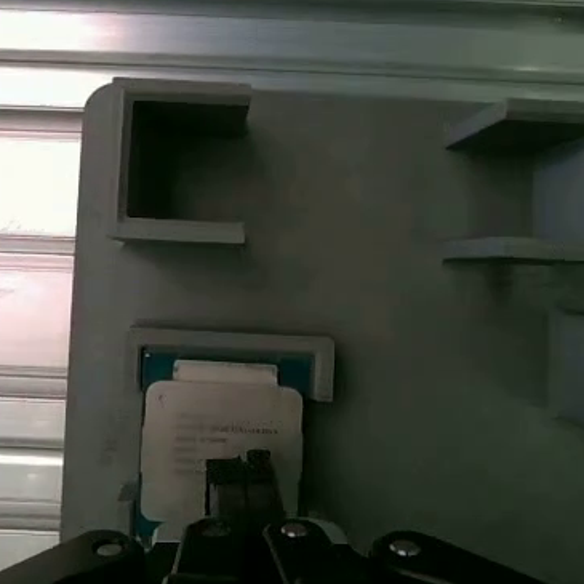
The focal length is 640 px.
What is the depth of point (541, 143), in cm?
17.4
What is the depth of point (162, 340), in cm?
17.5
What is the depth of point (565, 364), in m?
0.182
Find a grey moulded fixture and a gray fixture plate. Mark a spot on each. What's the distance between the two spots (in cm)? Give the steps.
Grey moulded fixture: pixel (552, 165), depth ≈ 17.7 cm
Gray fixture plate: pixel (439, 437), depth ≈ 18.6 cm
Gap across the image ≈ 8.4 cm
Depth gap = 18.6 - 17.7 = 0.9 cm
Distance = √(gap across the image² + depth gap²) = √(8.4² + 0.9²) = 8.4 cm
